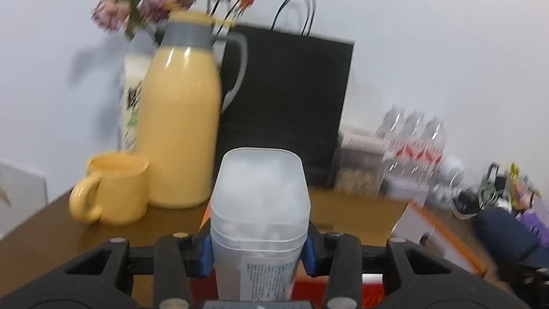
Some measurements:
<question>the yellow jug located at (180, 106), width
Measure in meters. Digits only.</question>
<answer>0.131</answer>
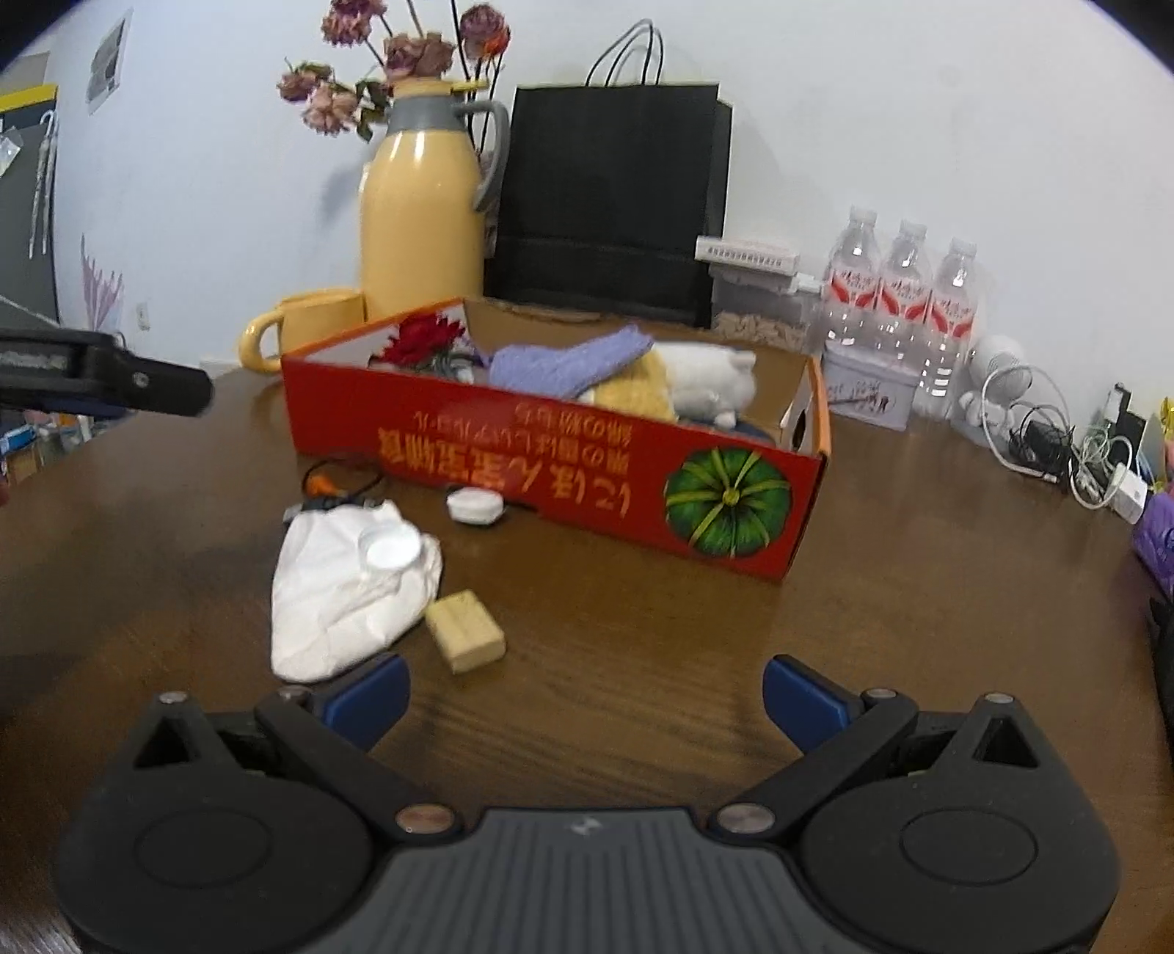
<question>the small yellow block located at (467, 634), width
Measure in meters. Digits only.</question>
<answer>0.023</answer>
